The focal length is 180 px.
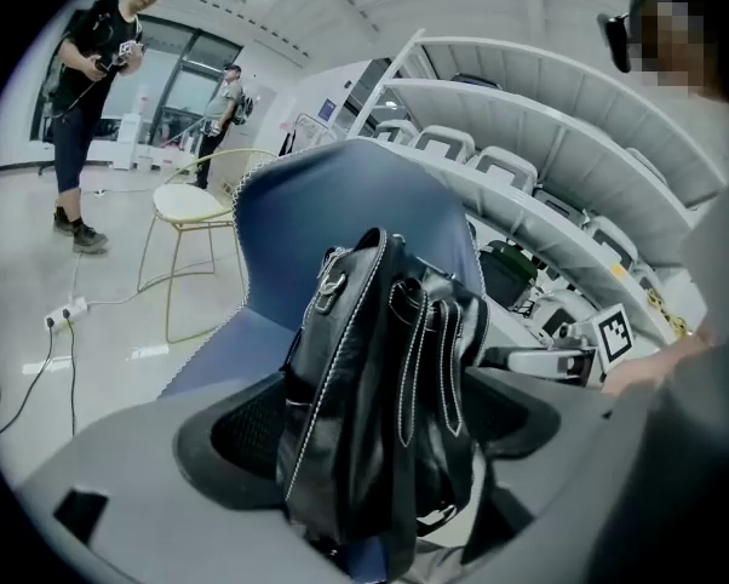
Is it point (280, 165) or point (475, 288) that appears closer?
point (280, 165)

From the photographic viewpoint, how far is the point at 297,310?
0.35 m

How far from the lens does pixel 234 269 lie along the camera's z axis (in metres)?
1.06

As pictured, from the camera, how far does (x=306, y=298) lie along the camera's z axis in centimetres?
33.6

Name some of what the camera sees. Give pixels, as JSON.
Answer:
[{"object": "standing person", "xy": [90, 86]}, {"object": "pale wire chair", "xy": [194, 205]}, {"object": "bag", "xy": [380, 400]}]

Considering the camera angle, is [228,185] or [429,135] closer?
[429,135]

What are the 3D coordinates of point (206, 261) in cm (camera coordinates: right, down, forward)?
(-103.7, -19.3, 98.0)

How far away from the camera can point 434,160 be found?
62.8 cm

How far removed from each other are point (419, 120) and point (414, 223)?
1351mm

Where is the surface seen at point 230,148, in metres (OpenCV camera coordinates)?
(-2.285, -2.391, 2.185)

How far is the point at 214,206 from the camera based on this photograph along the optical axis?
561 mm

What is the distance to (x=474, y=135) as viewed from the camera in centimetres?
81.4

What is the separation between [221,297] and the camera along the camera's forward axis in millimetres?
876

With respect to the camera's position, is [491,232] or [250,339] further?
[491,232]

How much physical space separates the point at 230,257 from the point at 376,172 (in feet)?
4.16

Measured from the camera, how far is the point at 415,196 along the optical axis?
11.88 inches

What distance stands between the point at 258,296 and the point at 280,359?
5.09 inches

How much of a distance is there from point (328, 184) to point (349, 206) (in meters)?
0.05
